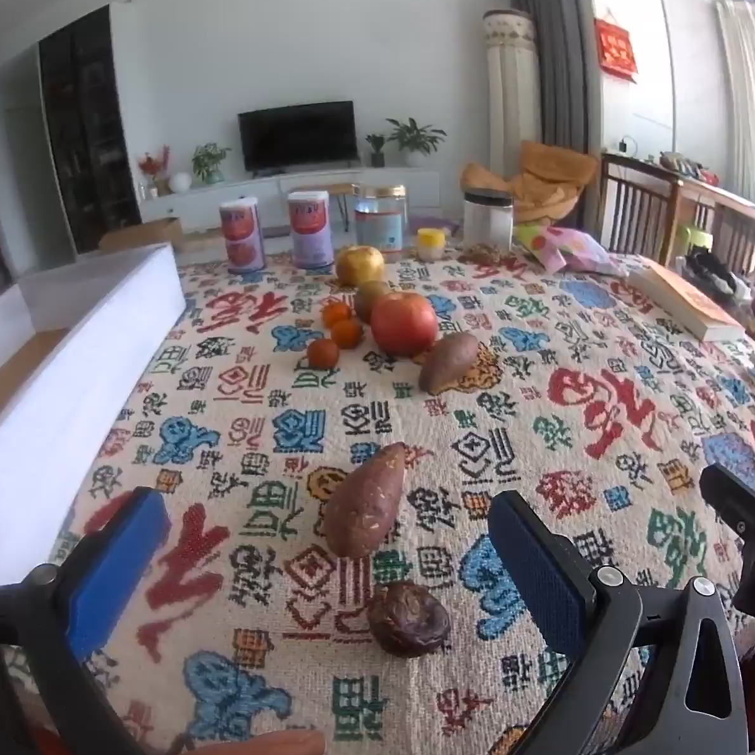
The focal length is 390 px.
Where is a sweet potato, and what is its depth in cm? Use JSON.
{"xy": [359, 516], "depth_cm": 20.6}
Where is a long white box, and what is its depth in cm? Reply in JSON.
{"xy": [57, 393], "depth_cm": 25.6}
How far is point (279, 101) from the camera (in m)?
2.368
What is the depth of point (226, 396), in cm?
35.8
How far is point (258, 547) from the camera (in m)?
0.230
